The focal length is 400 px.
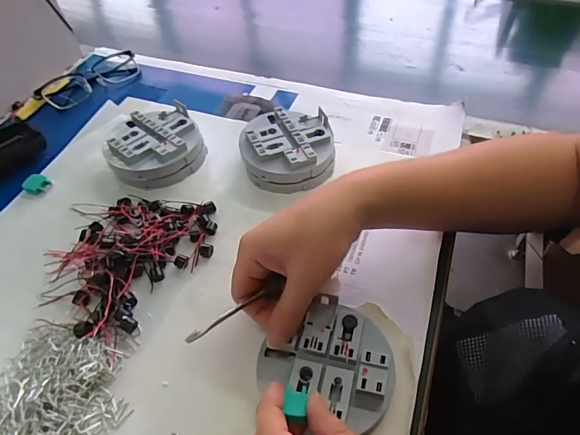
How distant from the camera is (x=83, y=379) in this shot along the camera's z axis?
1.018ft

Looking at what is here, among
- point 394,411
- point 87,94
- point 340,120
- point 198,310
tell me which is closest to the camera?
point 394,411

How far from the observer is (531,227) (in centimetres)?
35.5

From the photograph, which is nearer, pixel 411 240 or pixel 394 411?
pixel 394 411

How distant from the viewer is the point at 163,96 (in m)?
0.591

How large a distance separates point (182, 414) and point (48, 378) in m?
0.105

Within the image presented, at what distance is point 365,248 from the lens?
0.378 metres

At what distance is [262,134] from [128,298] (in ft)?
0.692

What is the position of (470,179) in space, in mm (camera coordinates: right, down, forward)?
(150, -32, 317)

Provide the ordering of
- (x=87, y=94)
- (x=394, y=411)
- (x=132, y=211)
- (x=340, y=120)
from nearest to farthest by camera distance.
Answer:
(x=394, y=411) → (x=132, y=211) → (x=340, y=120) → (x=87, y=94)

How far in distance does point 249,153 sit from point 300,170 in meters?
0.059

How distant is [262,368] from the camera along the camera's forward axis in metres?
0.309

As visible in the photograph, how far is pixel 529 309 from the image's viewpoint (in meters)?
0.422

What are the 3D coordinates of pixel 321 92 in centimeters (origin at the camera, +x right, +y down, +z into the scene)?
(4.4, -17.2, 54.0)

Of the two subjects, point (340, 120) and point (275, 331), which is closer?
point (275, 331)

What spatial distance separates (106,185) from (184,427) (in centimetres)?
27.5

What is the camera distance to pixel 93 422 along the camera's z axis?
0.298 meters

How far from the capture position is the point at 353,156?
1.520 feet

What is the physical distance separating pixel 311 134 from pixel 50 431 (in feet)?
1.115

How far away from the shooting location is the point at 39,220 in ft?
1.405

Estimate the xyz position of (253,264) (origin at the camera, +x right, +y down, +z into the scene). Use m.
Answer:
(-0.027, 0.035, 0.299)

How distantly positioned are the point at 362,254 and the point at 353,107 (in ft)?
0.752

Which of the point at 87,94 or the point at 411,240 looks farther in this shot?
the point at 87,94
